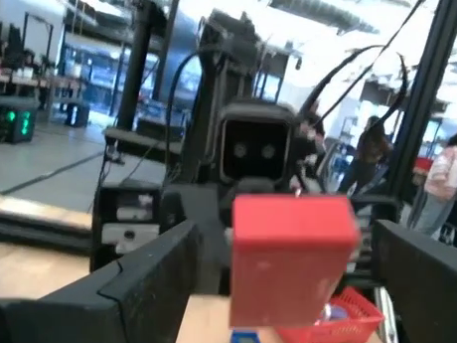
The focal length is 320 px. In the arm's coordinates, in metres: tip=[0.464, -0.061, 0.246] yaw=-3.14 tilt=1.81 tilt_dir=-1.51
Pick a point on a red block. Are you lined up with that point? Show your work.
Red block: at (296, 232)
Going straight down, the gripper lands at: (264, 307)
Offset right in the image ~ 0.000 m
Offset up in the image ~ -0.022 m, ignoring height (the point only appears above the landing spot because of the viewpoint)
Image right, in the arm's axes = (cos(yaw), sin(yaw)) = (cos(-3.14), sin(-3.14)) = (-1.000, -0.002)
Image up, in the arm's axes = (-sin(yaw), cos(yaw)) = (0.002, -1.000)
Move = offset right * image right + offset up * image up = 0.000 * (-1.000, -0.002) + (-0.022) * (0.002, -1.000) = (0.000, 0.022) m
Goal = tip + move = (0.464, -0.061) + (0.000, 0.022) = (0.464, -0.039) m
Length of the move = sqrt(0.000**2 + 0.022**2) = 0.022 m
Lined up (within 0.02 m)? 0.022 >= 0.02, so no
